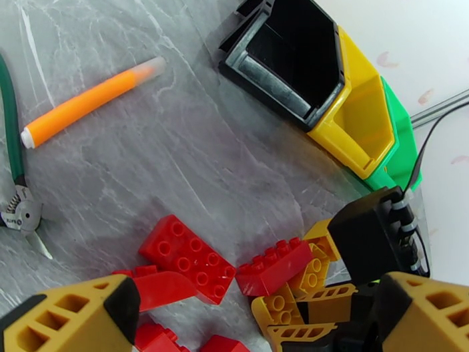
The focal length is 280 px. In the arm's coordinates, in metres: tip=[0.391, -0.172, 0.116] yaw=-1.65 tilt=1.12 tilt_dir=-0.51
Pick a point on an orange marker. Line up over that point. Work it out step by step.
Orange marker: at (65, 114)
Going straight down, the gripper lands at: (172, 286)
Gap right in the image: about -0.085 m
Gap up in the image: about 0.092 m
Image right, in the arm's axes = (cos(yaw), sin(yaw)) = (cos(-1.65), sin(-1.65)) = (-0.079, -0.997)
Image up, in the arm's axes = (-sin(yaw), cos(yaw)) = (0.997, -0.079)
Move = gap right * image right + gap up * image up = -0.085 * (-0.079, -0.997) + 0.092 * (0.997, -0.079) = (0.098, 0.077) m
New position = tip + move = (0.391, -0.172) + (0.098, 0.077) = (0.489, -0.095) m
Distance to move = sqrt(0.098^2 + 0.077^2) = 0.125 m
Lined up before the move (within 0.02 m)? 0.125 >= 0.02, so no
